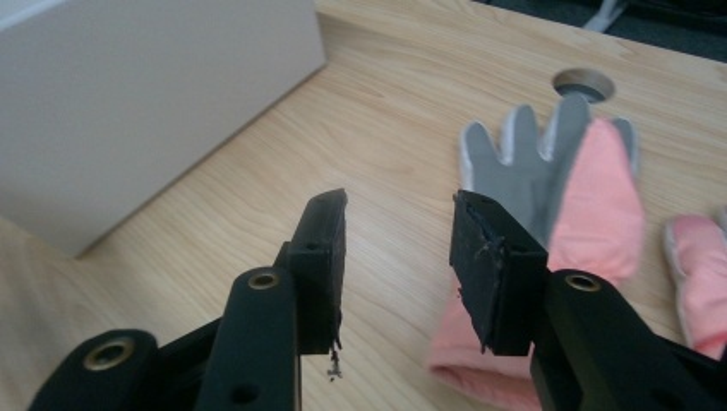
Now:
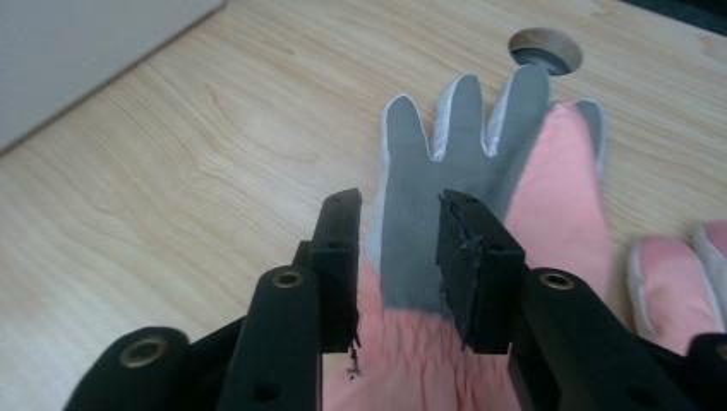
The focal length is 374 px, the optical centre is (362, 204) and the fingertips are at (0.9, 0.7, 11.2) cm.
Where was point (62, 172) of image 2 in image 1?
[227, 185]
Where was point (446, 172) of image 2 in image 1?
[515, 172]
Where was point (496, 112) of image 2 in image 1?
[548, 129]
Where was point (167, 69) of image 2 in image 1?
[289, 112]
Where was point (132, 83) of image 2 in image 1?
[266, 123]
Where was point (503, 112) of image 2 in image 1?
[553, 129]
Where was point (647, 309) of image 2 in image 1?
[679, 262]
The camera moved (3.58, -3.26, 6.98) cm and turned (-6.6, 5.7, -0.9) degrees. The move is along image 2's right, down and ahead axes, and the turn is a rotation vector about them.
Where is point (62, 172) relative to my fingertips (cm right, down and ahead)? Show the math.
In image 1: (227, 185)
Lens distortion: small
Without the rotation = (227, 185) rotated by (6.6, -5.7, 0.9) degrees = (182, 137)
Parallax in x = 182 - 62 = 120 px
Pixels from centre = 182 - 362 = -180 px
Depth = (focal length · move right - pixels from centre · move ahead) / parallax = (374 · 3.58 - (-180) · 6.98) / 120 = (1338.92 - (-1256.4)) / 120 = 2595.32 / 120 = 21.6 cm
Right of the camera ≈ -17.5 cm
Down from the camera ≈ -1.9 cm
Offset = (right, down, depth) - fingertips = (-17.5, -1.9, 21.6) - (0.9, 0.7, 11.2) = (-18.4, -2.6, 10.4) cm
Between the fingers? no
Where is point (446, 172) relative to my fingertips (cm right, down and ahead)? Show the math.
In image 1: (515, 172)
Lens distortion: small
Without the rotation = (515, 172) rotated by (6.6, -5.7, 0.9) degrees = (476, 132)
Parallax in y = 132 - 172 = -40 px
Pixels from centre = 132 - 204 = -72 px
Depth = (focal length · move down - pixels from centre · move ahead) / parallax = (374 · (-3.26) - (-72) · 6.98) / (-40) = (-1219.24 - (-502.56)) / (-40) = -716.68 / (-40) = 17.9 cm
Right of the camera = (x - centre x) · depth / focal length = (446 - 362) · 17.9 / 374 = 4.0 cm
Down from the camera = (y - centre y) · depth / focal length = (172 - 204) · 17.9 / 374 = -1.5 cm
Offset = (right, down, depth) - fingertips = (4.0, -1.5, 17.9) - (0.9, 0.7, 11.2) = (3.1, -2.2, 6.7) cm
Between the fingers? no
